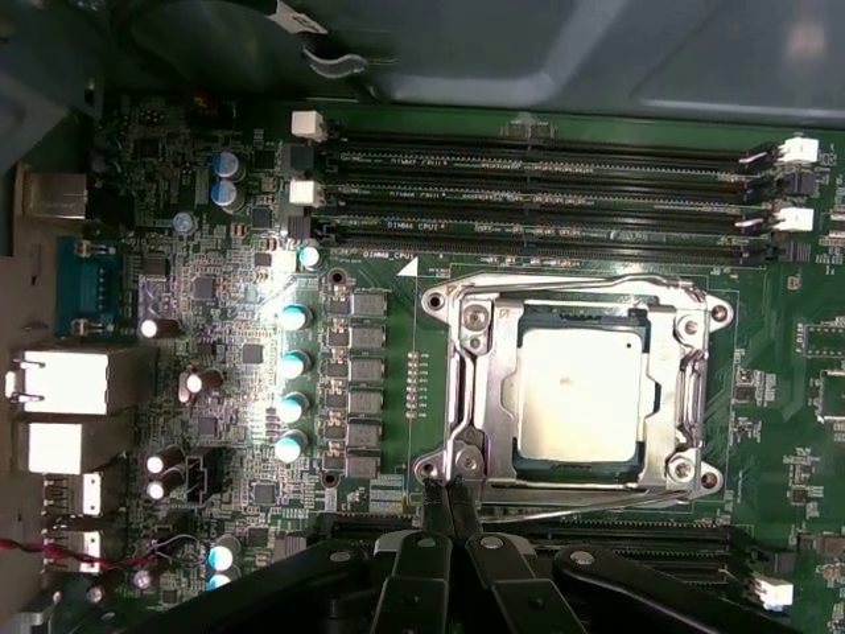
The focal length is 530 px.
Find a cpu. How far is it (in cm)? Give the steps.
Position in the image: (581, 392)
Edge pixels: (574, 463), (579, 329)
Span in pixels = sqrt((579 - 574)**2 + (463 - 329)**2) = 134 px
Physical span ~ 4.3 cm
Depth = focal length * physical span / span in pixels = 530 * 4.3 / 134 = 17.0 cm
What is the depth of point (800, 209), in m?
0.156
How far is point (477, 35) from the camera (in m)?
0.136
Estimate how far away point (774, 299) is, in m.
0.175
